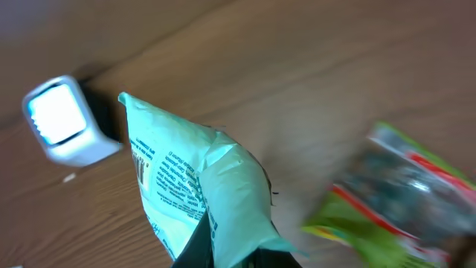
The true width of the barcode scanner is 10.8 centimeters.
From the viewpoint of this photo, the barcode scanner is 36.4 centimeters away.
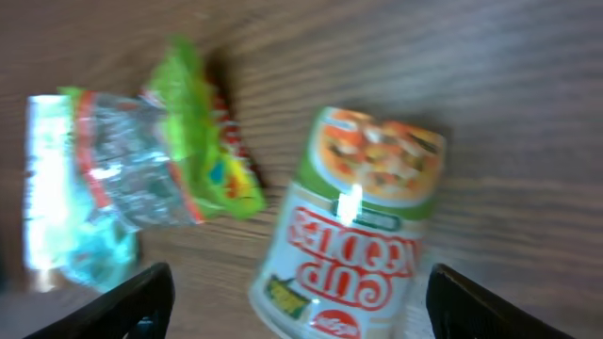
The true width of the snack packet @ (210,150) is 4.9 centimeters.
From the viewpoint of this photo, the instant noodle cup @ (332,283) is 13.5 centimeters away.
